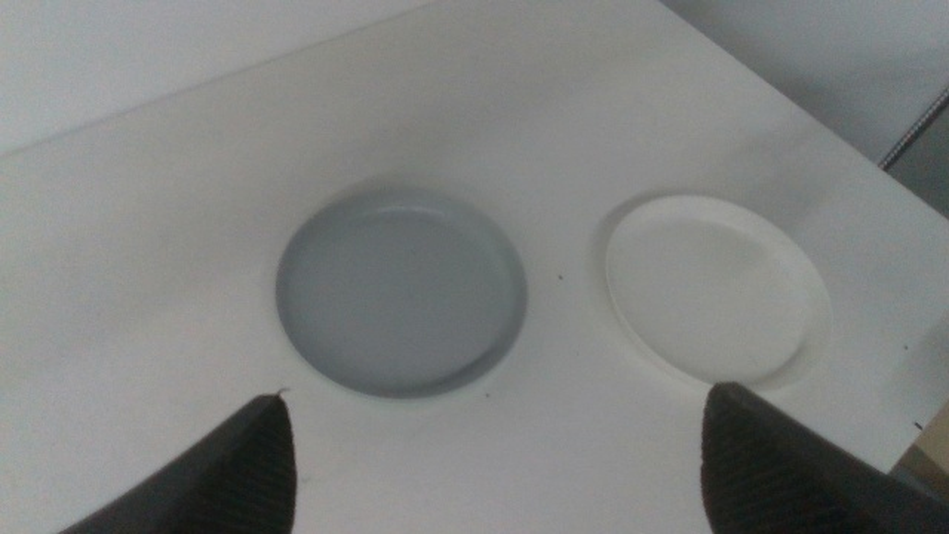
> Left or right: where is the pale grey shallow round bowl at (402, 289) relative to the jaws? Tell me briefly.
From what I can see, left.
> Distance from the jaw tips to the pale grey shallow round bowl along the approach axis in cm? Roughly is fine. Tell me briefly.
Close to 39 cm.
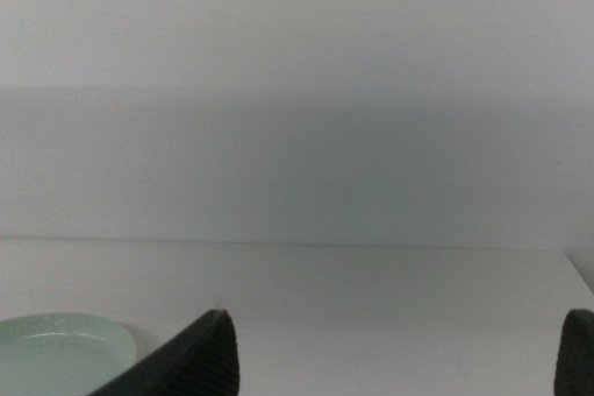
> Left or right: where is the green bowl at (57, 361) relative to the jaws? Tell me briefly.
From what I can see, left.
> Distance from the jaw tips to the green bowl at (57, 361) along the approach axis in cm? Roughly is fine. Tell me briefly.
Close to 26 cm.
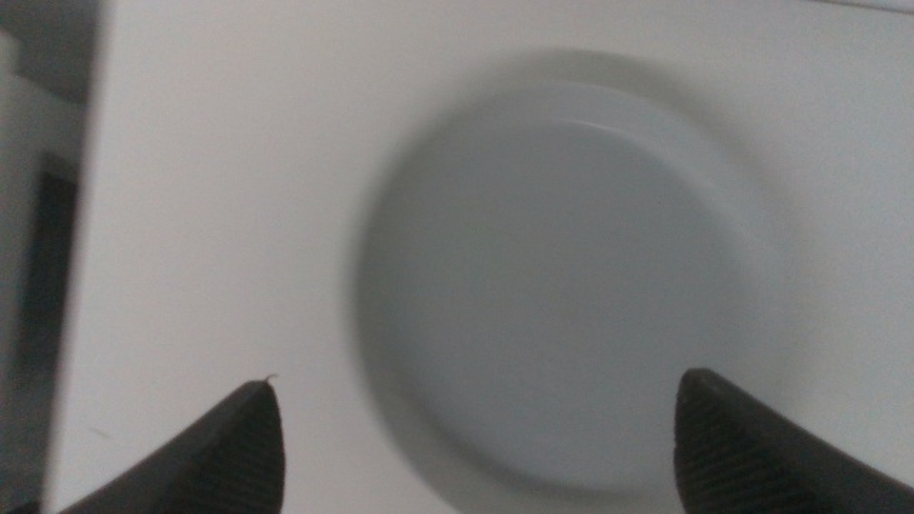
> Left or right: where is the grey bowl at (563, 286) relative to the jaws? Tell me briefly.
From what I can see, right.
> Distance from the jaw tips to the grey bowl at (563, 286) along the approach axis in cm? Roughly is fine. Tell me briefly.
Close to 16 cm.
